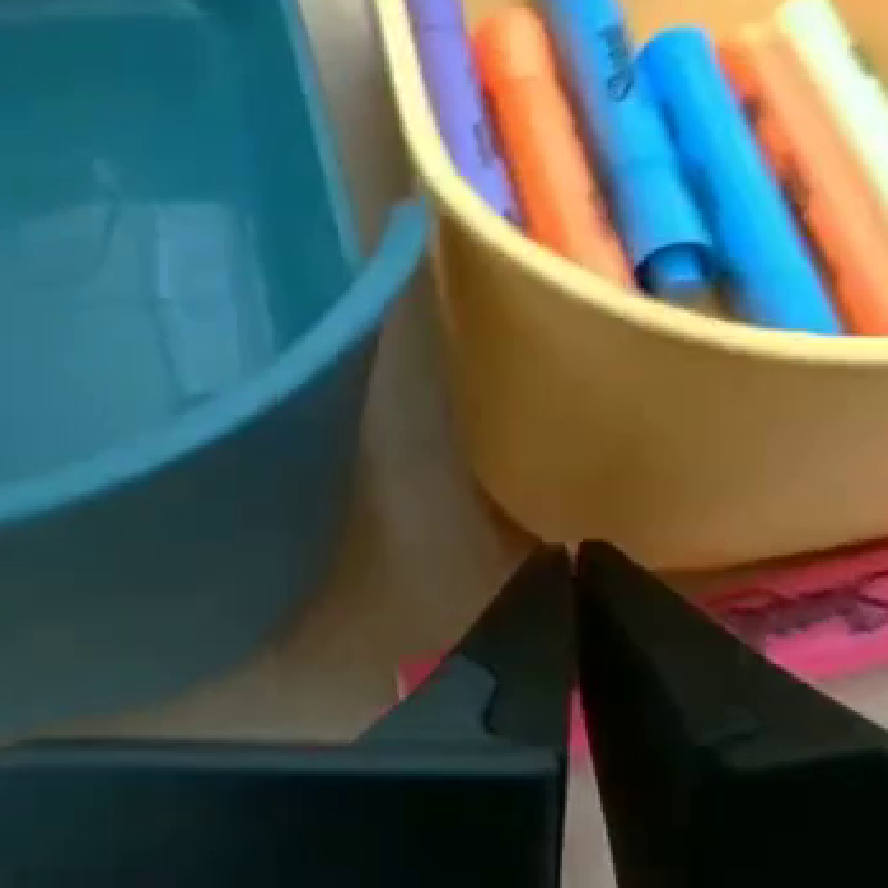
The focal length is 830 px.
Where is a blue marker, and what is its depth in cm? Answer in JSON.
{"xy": [777, 288], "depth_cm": 15.4}
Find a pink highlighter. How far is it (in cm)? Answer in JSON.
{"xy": [868, 606], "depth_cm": 12.7}
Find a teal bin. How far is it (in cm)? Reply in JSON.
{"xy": [31, 298], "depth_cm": 16.2}
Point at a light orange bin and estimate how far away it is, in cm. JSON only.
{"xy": [680, 433], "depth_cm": 8.8}
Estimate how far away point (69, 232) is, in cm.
17.2
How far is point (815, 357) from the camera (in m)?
0.071
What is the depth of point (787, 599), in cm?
12.7
